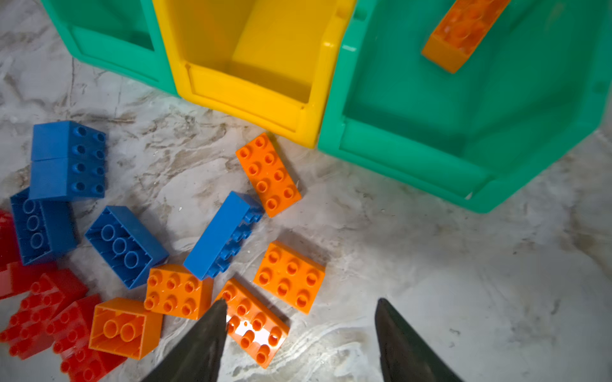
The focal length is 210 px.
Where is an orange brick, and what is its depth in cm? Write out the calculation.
Location: (256, 328)
Edges: (234, 339), (264, 306)
Span in the image = √((264 − 234)² + (339 − 306)²) = 45 px
True span ≈ 3.4 cm
Depth = focal length × true span ÷ span in the image = 210 × 3.4 ÷ 45 = 15.9 cm
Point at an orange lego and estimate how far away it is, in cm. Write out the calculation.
Location: (271, 179)
Edges: (249, 142), (286, 208)
Span in the image = √((286 − 249)² + (208 − 142)²) = 76 px
True span ≈ 6.4 cm
Depth = focal length × true span ÷ span in the image = 210 × 6.4 ÷ 76 = 17.7 cm
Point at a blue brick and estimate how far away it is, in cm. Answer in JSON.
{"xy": [118, 235], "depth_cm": 18.8}
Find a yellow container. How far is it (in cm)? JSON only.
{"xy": [253, 52], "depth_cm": 20.3}
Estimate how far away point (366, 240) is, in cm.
17.6
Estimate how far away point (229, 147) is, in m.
0.202
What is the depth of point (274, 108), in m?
0.155
